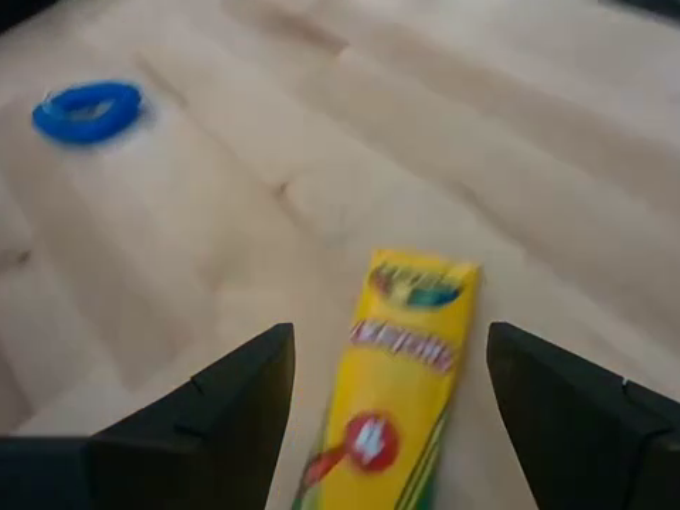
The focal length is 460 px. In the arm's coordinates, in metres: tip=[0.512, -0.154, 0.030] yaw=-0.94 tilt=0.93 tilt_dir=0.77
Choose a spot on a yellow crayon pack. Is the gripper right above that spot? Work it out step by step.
Yellow crayon pack: at (369, 469)
Going straight down, the gripper lands at: (402, 366)
Offset right in the picture: about -0.010 m
Offset up in the picture: about -0.025 m
Picture right, in the arm's axes = (cos(yaw), sin(yaw)) = (cos(-0.94), sin(-0.94)) = (0.590, -0.808)
Picture up, in the arm's axes = (-sin(yaw), cos(yaw)) = (0.808, 0.590)
Move = offset right * picture right + offset up * picture up = -0.010 * (0.590, -0.808) + (-0.025) * (0.808, 0.590) = (-0.026, -0.007) m
Target = tip + move = (0.512, -0.154) + (-0.026, -0.007) = (0.486, -0.161) m
Distance to move = sqrt((-0.026)^2 + (-0.007)^2) = 0.027 m
Lined up (within 0.02 m)? 0.027 >= 0.02, so no
